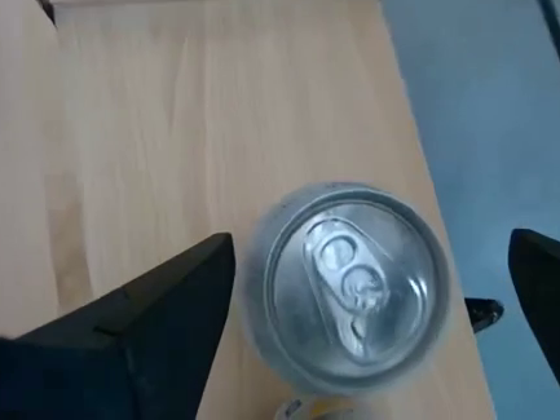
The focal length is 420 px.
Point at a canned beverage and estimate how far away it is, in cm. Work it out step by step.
Pixel: (345, 278)
Endpoints: (345, 184), (345, 394)
Apparent size = 394 - 184 = 210 px
Actual size ≈ 5.7 cm
Distance from the camera = focal length × actual size / apparent size = 420 × 5.7 / 210 = 11.4 cm
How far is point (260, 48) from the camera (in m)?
0.256
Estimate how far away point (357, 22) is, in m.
0.277
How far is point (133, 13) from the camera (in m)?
0.241
